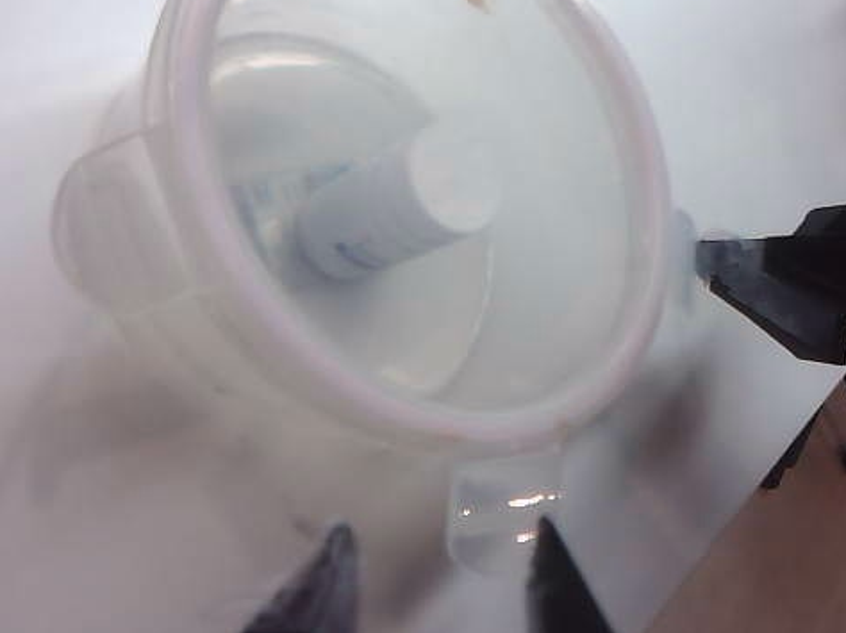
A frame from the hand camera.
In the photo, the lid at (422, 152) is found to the left of the gripper.
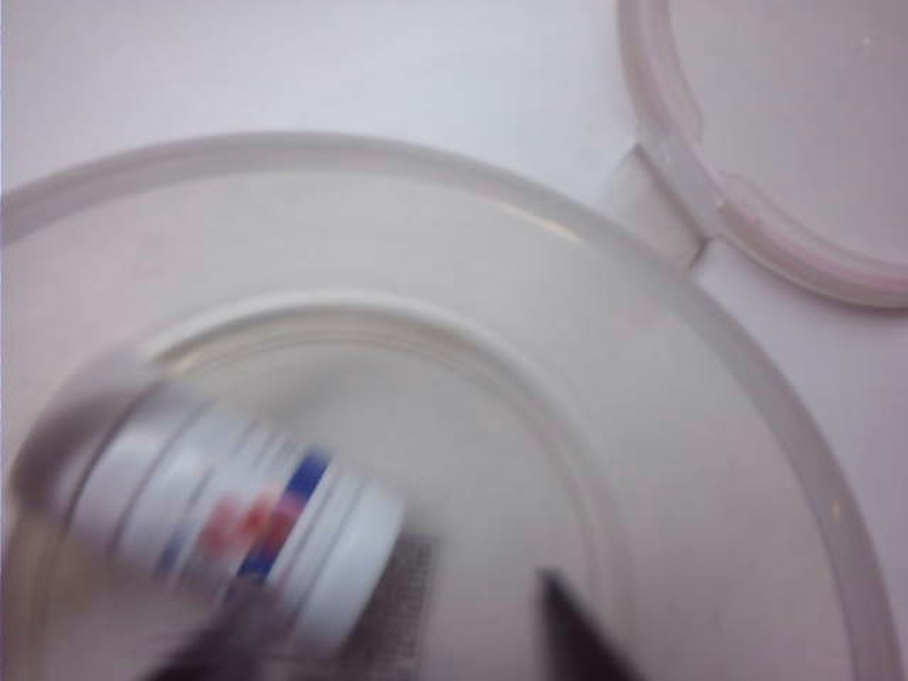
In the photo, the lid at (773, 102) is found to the right of the gripper.
